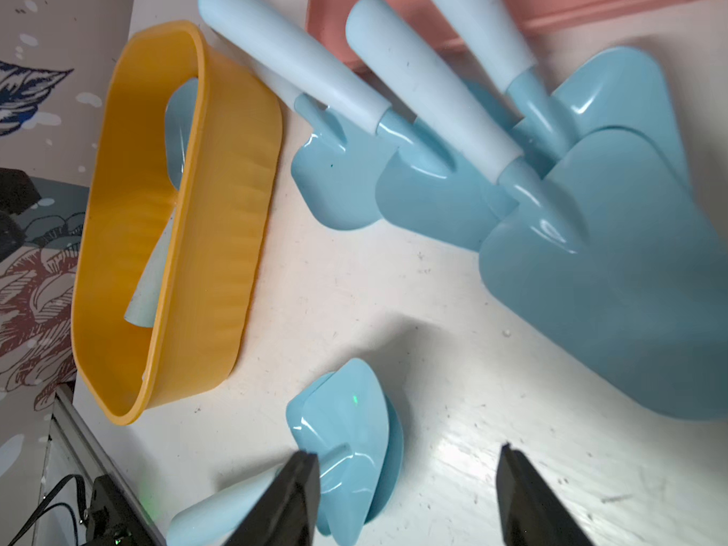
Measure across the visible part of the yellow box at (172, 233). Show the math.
True size ≈ 20.7 cm
Endpoints: (139, 415), (208, 44)
Size in the image = √((208 - 139)² + (415 - 44)²) = 377 px
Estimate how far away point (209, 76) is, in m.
0.202
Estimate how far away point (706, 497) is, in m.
0.119
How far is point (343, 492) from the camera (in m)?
0.186
